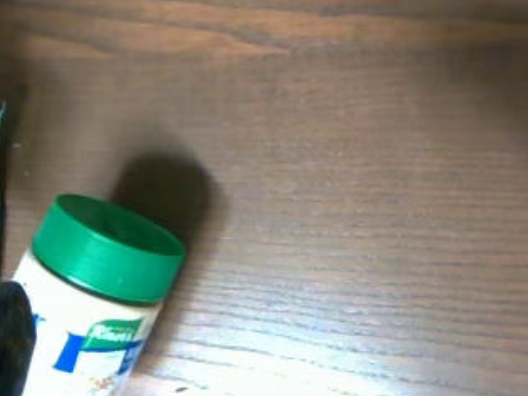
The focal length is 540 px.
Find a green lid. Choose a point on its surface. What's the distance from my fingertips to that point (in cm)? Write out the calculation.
Where the fingertips would meet: pixel (294, 325), depth ≈ 9.5 cm
Green lid: pixel (112, 253), depth ≈ 22.7 cm
Forward = object depth − fingertip depth = 22.7 − 9.5 = 13.2 cm
Right of the fingertips ≈ -7.6 cm
Down from the fingertips ≈ 1.8 cm
Distance = √(forward² + right² + down²) = √(13.2² + (-7.6)² + 1.8²) = 15.3 cm
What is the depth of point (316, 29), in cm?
28.8
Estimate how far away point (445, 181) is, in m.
0.262
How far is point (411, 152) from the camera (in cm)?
26.8
